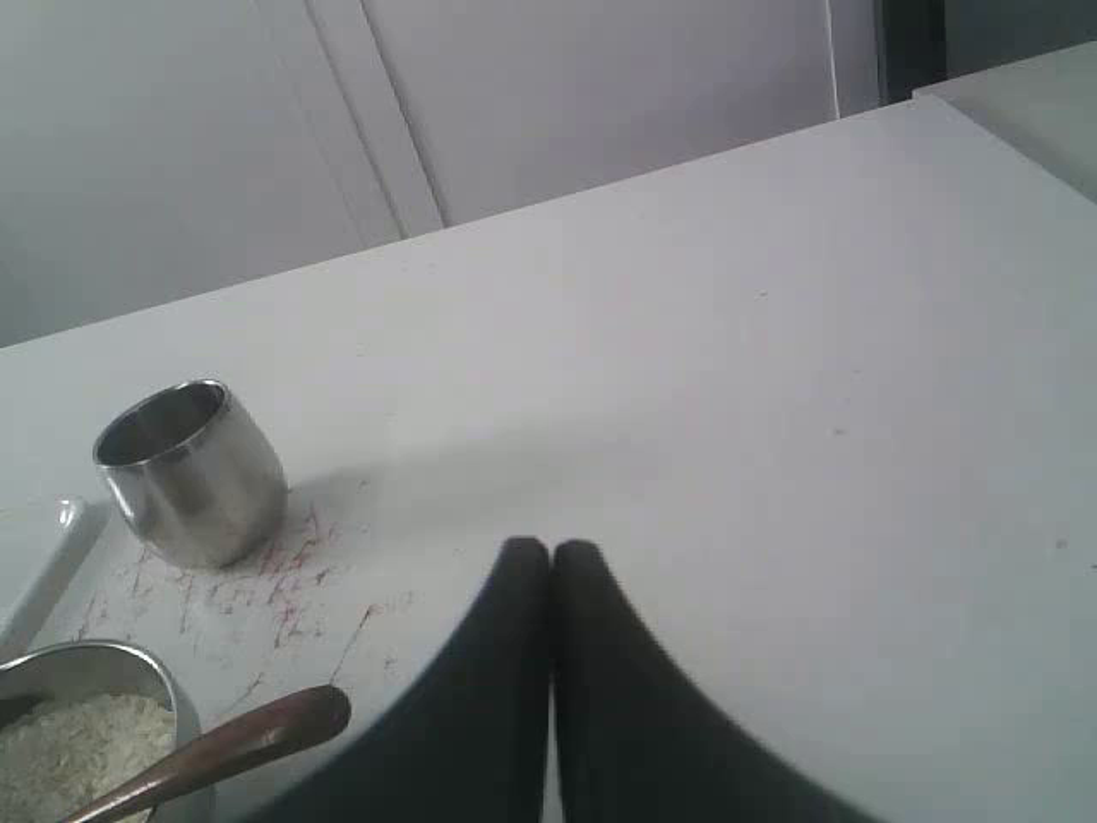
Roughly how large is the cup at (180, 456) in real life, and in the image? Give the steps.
True span ≈ 9.6 cm
Edge pixels: (142, 399), (246, 555)
Apparent span = sqrt((246 - 142)^2 + (555 - 399)^2) = 187 px
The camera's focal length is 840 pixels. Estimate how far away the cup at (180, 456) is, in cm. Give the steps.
Depth = focal length * true span / apparent span = 840 * 9.6 / 187 = 43.1 cm
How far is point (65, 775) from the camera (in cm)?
30.0
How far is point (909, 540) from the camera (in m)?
0.342
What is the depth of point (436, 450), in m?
0.485
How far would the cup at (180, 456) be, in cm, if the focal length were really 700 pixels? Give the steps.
Depth = focal length * true span / apparent span = 700 * 9.6 / 187 = 35.9 cm
